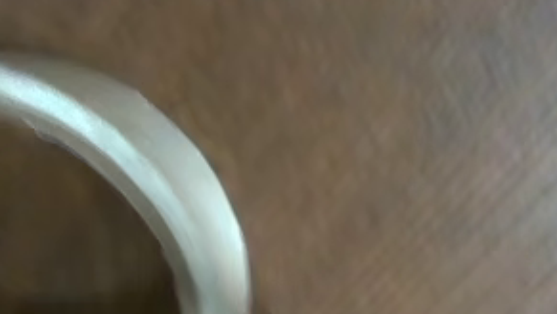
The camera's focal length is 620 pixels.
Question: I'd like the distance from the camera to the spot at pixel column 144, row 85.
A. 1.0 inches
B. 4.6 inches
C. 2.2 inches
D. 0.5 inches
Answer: B.

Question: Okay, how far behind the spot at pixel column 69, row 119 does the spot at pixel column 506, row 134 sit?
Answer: 0.8 inches

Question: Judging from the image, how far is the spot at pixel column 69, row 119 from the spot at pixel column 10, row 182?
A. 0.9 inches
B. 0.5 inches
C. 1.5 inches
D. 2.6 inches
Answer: C.

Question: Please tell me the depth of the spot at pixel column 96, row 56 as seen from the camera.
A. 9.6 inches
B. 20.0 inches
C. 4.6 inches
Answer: C.

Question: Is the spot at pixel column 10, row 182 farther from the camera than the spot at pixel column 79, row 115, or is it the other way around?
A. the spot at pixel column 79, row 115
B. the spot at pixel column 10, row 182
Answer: B.

